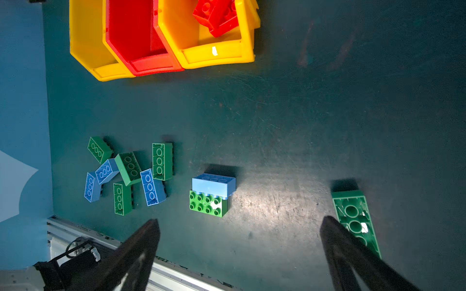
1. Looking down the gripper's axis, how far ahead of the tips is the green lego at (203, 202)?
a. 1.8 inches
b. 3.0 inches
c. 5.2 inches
c.
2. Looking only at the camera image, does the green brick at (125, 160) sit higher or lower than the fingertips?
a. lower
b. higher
b.
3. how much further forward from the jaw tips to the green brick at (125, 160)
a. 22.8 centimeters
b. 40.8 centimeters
a.
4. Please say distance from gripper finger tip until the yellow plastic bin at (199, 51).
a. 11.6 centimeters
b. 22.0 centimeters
b.
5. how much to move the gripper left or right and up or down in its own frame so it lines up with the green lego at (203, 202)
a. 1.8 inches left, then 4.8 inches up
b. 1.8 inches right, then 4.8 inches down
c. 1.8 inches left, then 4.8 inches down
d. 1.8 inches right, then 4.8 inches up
c.
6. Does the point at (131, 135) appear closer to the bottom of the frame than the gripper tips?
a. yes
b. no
b.
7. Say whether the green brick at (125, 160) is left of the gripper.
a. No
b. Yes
b.
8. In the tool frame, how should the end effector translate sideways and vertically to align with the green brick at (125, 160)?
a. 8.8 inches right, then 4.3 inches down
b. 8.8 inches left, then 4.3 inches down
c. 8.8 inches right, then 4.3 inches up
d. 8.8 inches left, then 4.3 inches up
b.
